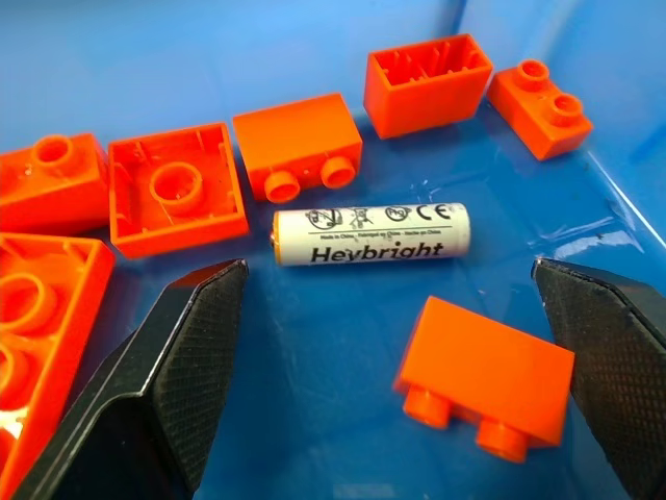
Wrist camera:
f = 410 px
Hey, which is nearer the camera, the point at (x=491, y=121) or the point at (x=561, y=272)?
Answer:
Should be the point at (x=561, y=272).
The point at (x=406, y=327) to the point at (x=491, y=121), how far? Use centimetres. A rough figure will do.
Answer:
My estimate is 8 centimeters.
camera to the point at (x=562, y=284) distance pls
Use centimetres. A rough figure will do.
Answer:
The point at (x=562, y=284) sits about 9 centimeters away.
